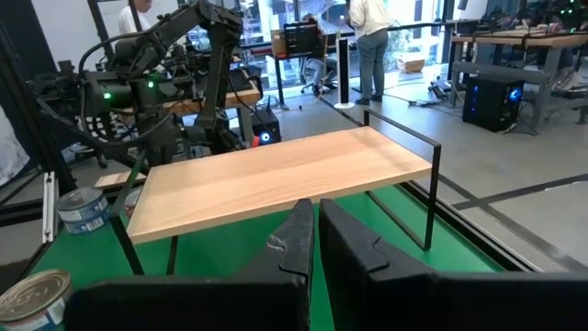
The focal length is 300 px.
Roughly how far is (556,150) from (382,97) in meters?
1.864

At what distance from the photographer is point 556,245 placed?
142.3 centimetres

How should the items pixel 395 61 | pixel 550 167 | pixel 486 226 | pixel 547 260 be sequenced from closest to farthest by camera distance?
1. pixel 547 260
2. pixel 486 226
3. pixel 550 167
4. pixel 395 61

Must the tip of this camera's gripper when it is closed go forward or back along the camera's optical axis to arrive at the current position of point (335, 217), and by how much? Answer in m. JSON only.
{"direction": "back", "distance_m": 0.023}

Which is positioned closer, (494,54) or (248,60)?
(494,54)

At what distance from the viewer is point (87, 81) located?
1.547 feet

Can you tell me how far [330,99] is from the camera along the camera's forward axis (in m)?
3.978

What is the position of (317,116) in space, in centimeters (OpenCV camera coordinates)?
(31.8, -52.3, 350.0)

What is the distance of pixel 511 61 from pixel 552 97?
1.778 feet

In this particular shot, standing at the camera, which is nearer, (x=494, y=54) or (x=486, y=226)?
(x=486, y=226)

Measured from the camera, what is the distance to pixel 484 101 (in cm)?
271.3

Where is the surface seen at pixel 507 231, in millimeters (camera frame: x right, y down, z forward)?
(1142, 372, 1535)

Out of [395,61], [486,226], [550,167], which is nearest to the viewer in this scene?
[486,226]

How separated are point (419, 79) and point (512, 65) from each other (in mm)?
1372

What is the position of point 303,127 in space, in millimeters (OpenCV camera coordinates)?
(144, -363, 3240)

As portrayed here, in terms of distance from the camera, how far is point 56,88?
1.566 metres

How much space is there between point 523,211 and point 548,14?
2.248m

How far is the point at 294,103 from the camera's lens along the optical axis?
12.734ft

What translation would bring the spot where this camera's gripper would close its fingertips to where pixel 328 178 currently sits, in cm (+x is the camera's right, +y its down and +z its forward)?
(4.1, 0.6, 29.2)

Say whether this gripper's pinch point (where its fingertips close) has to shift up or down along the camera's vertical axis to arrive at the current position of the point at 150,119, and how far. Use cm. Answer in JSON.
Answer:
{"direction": "up", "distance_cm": 9.3}

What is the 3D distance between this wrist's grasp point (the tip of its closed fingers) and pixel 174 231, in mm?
281

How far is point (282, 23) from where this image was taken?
3.686m

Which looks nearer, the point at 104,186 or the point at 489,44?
the point at 104,186

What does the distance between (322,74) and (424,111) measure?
4.359 feet

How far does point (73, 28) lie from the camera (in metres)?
3.004

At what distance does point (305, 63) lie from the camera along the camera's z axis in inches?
148.67

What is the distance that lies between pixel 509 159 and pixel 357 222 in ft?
8.660
